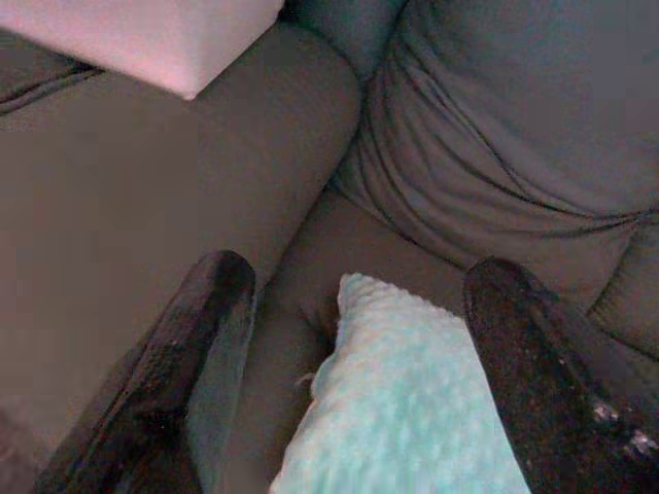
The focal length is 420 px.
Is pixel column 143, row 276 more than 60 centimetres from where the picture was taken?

No

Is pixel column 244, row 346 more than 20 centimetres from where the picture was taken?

No

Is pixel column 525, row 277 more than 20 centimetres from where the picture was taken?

No

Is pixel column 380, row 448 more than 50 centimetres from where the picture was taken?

No

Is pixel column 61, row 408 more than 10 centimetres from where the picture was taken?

Yes

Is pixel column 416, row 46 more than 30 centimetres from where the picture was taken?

Yes

